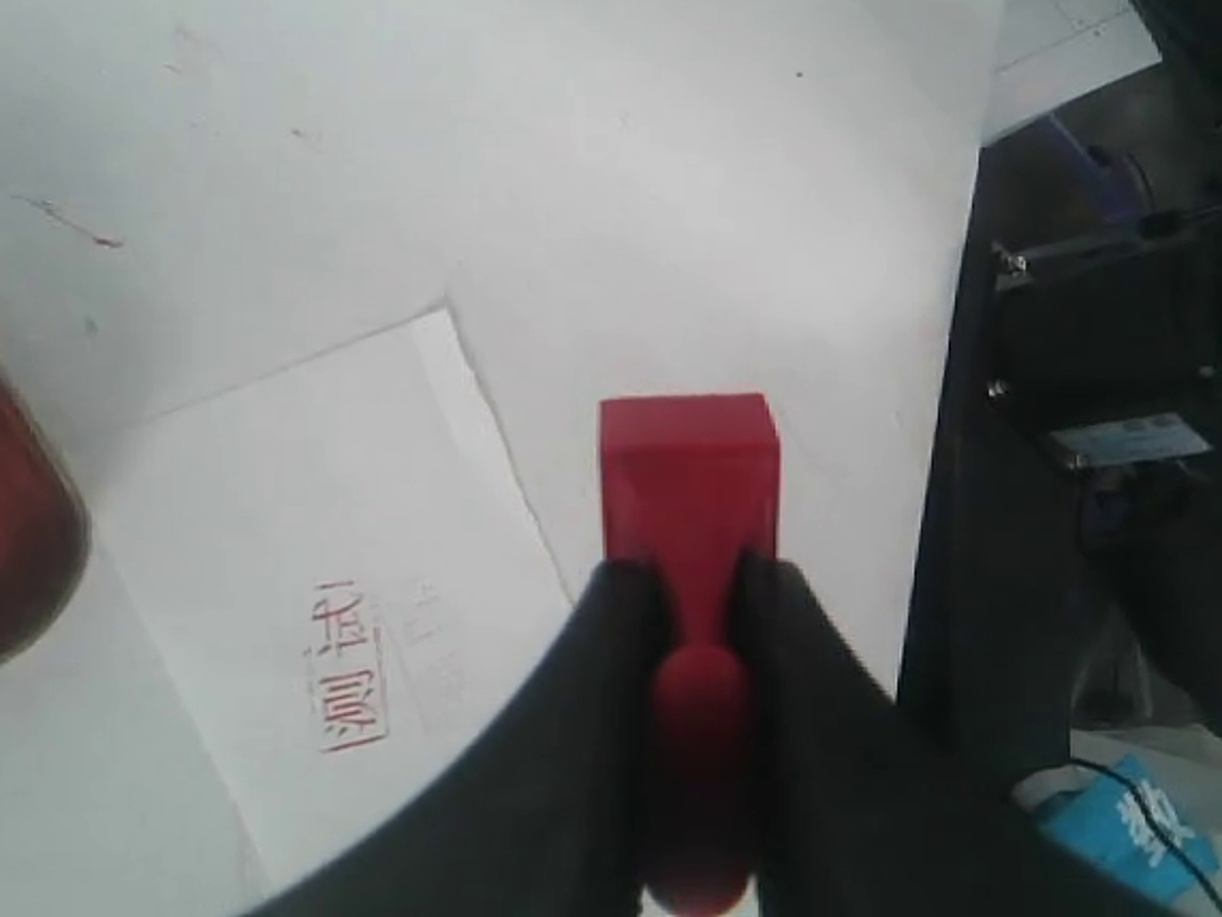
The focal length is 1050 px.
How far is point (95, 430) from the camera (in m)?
0.239
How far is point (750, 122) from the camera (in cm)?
42.7
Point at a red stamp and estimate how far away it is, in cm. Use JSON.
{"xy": [345, 659], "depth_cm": 26.5}
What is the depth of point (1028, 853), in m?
0.066
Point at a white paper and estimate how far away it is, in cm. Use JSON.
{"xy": [321, 531], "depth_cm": 26.8}
